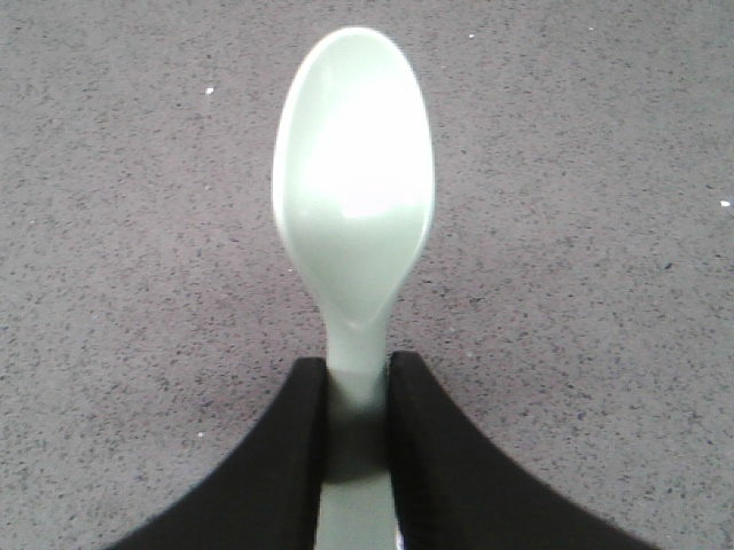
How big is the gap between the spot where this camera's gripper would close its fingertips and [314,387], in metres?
0.022

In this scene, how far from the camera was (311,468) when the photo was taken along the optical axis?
0.085 m

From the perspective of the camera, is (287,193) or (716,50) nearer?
(287,193)

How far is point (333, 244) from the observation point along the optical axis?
10.7cm

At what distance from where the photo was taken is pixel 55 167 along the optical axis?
385mm

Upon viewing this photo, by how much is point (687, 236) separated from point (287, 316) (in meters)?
0.267

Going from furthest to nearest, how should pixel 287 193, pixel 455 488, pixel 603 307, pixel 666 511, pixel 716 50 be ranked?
pixel 716 50
pixel 603 307
pixel 666 511
pixel 287 193
pixel 455 488

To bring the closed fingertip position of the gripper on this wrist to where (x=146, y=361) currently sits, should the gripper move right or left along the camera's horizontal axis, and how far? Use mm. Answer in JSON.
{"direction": "left", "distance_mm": 125}

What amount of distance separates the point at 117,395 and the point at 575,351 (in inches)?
10.86

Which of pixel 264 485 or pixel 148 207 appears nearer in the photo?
pixel 264 485

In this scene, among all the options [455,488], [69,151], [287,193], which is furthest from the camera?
[69,151]

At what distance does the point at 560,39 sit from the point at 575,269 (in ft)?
0.600

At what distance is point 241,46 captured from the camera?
1.386ft

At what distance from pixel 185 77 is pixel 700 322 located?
0.382 meters

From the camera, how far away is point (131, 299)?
35.6 cm

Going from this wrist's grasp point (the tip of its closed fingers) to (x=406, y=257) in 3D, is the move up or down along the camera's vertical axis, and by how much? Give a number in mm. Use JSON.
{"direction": "up", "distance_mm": 29}

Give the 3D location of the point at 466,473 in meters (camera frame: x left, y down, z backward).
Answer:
(-0.015, 0.029, -0.075)

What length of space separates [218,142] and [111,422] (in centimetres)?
19.1

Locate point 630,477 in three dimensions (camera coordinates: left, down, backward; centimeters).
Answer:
(-15.7, 12.9, -32.7)

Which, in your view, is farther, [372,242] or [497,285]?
[497,285]

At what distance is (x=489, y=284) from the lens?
0.365 m

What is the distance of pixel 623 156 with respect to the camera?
0.398m

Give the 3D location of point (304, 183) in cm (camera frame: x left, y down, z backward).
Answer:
(0.9, -1.2, -10.5)

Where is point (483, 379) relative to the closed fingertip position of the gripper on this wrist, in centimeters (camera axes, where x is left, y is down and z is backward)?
(-7.8, 4.8, -22.4)

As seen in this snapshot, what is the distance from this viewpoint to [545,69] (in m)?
0.422

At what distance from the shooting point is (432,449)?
0.269 feet

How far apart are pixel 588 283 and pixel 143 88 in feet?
1.089
